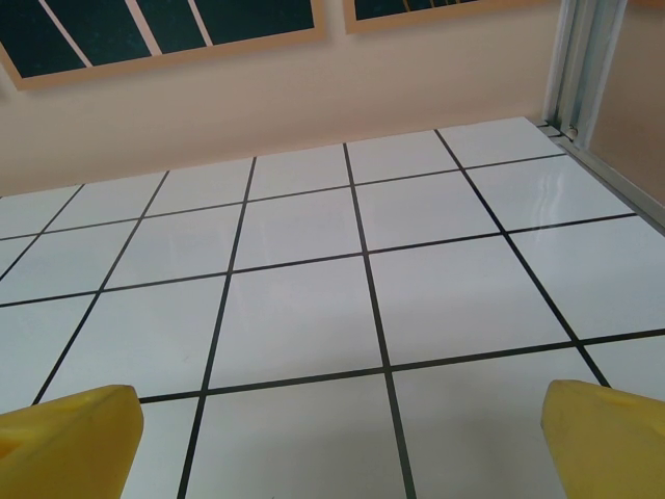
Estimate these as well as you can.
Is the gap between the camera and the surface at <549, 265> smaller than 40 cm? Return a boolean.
true

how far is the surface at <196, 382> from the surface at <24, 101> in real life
about 40.1 cm

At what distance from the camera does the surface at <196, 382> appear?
about 22.7 cm

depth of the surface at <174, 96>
about 44.1 cm

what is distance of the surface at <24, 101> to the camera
about 43.3 cm

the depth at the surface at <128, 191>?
about 43.0 cm

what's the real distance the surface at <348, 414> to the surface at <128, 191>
about 35.2 cm

